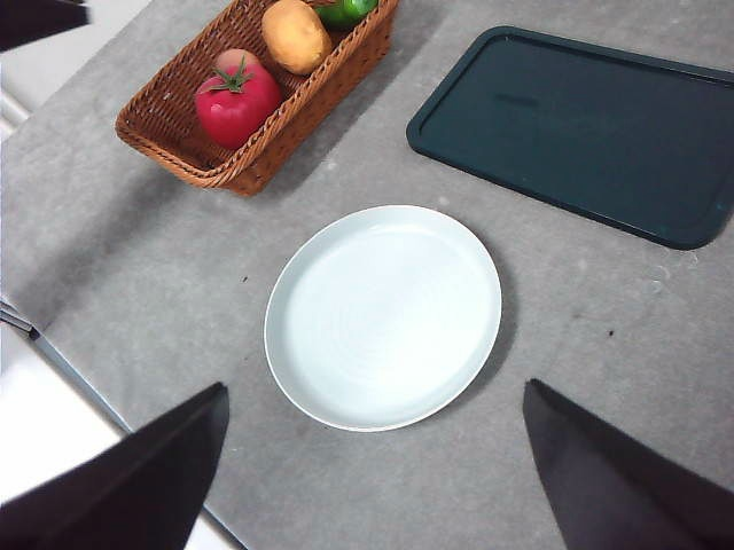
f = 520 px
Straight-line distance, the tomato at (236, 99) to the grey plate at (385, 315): 24.8 centimetres.
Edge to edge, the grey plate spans 18.4 centimetres.
